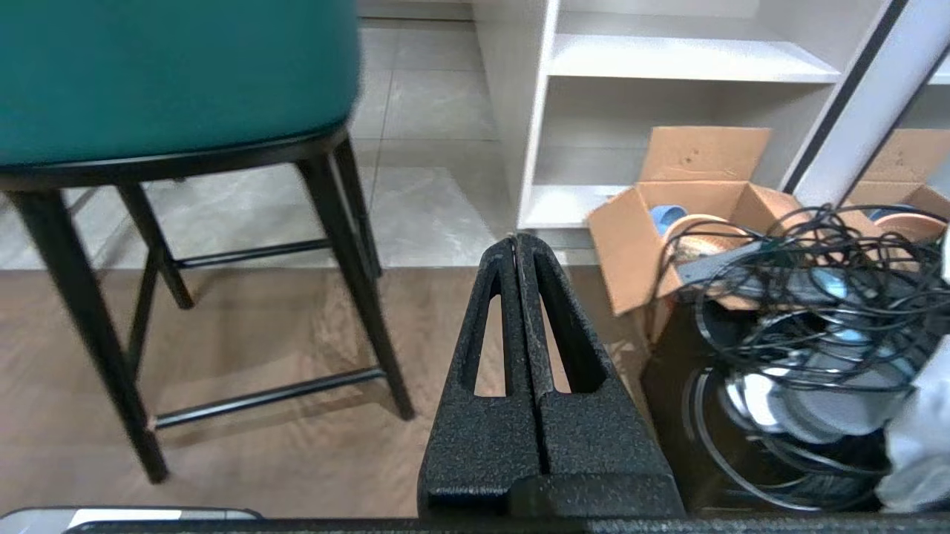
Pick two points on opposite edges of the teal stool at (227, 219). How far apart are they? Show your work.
Actual size: about 48.7 cm
Edge pixels: (37, 247), (363, 200)
Apparent size = sqrt((363 - 37)^2 + (247 - 200)^2) = 329 px
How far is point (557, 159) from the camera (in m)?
1.27
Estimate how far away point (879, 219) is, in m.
1.04
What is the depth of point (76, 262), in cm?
51.0
